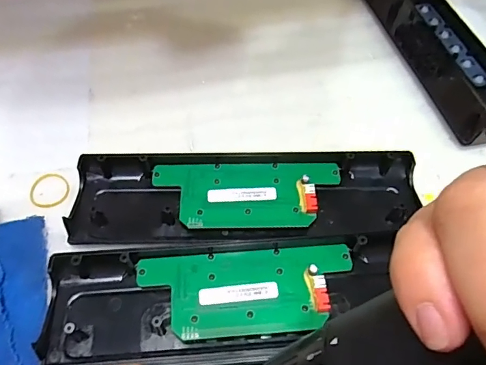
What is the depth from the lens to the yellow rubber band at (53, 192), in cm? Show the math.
Edge pixels: (29, 190), (70, 190)
Real size across the view ≈ 3.1 cm
Size in the image = 70 - 29 = 41 px
Focal length ≈ 440 px
Distance from the camera = focal length * real size / size in the image = 440 * 3.1 / 41 = 33.3 cm
